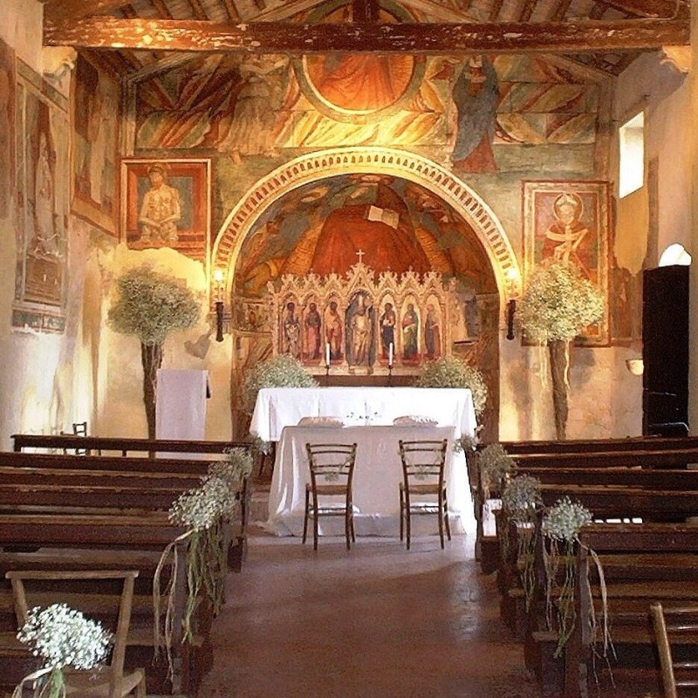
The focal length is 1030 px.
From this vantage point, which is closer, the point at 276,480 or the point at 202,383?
the point at 276,480

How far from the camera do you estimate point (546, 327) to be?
1360cm

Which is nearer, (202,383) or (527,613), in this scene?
(527,613)

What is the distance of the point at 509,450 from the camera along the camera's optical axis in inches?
344

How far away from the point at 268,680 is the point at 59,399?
7.18m

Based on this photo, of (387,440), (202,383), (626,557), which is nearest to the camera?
(626,557)

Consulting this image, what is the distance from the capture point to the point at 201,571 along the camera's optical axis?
577 cm

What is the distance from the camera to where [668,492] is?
589cm

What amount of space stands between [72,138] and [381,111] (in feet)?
14.6

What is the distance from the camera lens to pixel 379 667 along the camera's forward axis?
18.8 feet

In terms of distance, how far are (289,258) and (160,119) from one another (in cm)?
308

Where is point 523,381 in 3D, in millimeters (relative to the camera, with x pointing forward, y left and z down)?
(14617, -2477, 466)

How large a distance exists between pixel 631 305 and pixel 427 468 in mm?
4927

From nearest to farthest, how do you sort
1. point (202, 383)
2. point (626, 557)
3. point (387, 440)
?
point (626, 557), point (387, 440), point (202, 383)

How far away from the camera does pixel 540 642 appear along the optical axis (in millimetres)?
5305

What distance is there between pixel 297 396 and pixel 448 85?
17.5 feet

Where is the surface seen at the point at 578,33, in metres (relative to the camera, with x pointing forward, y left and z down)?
(11.31, -2.52, -3.47)

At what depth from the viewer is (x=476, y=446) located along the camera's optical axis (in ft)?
29.2

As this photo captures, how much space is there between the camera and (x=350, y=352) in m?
15.6

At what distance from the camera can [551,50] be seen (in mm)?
11383

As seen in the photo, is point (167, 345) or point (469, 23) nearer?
point (469, 23)

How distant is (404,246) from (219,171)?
3.57m

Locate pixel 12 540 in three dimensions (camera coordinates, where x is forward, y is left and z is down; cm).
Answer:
(510, 167, 95)
